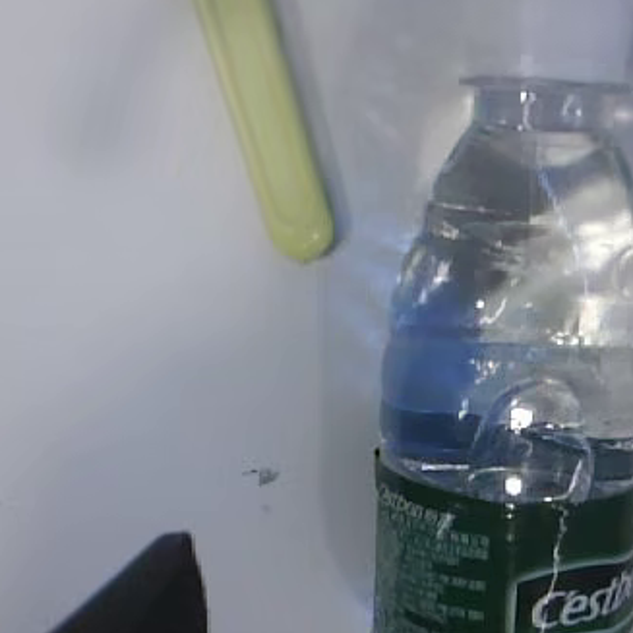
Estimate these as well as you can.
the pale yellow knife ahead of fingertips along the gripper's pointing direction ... 0.114 metres
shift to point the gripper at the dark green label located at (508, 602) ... right: 0.018 metres and down: 0.050 metres
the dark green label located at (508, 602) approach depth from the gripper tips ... 0.052 metres
